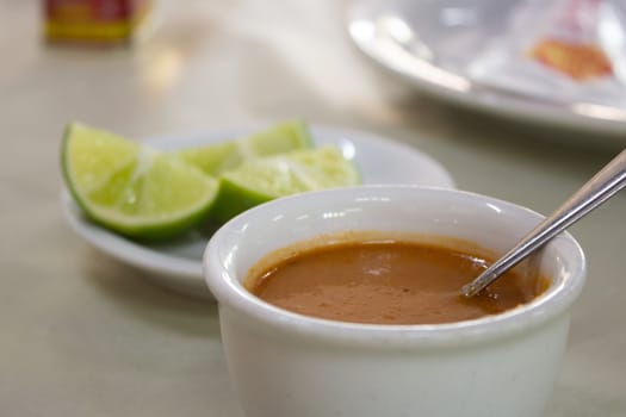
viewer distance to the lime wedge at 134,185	0.546 meters.
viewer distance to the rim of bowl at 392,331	0.394 meters.
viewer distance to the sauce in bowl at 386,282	0.436 meters.
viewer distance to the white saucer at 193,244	0.539 meters.
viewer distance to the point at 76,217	0.538 meters.
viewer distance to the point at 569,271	0.419 meters.
